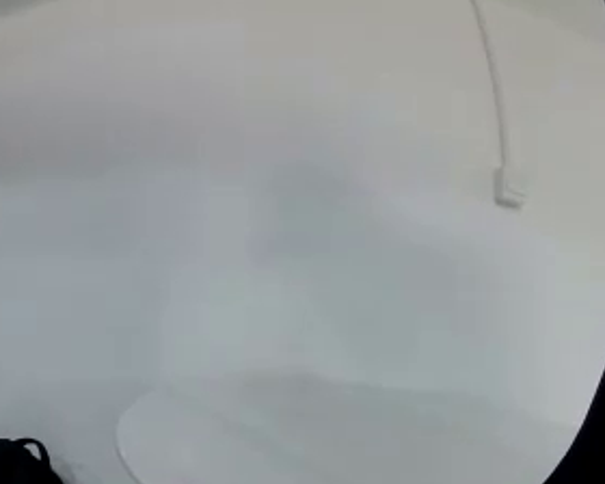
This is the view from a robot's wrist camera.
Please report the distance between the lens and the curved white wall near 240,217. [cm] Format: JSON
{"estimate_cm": 75.9}
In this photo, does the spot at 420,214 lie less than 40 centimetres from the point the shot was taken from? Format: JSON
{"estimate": false}
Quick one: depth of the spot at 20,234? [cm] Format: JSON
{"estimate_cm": 70.3}
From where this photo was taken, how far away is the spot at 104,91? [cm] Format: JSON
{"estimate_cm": 76.6}
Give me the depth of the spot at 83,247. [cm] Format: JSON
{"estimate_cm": 71.7}
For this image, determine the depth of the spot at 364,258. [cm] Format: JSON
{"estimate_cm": 76.9}
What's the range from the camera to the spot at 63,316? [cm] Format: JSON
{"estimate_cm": 69.3}
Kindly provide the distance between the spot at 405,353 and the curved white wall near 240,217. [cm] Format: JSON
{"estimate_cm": 48.6}
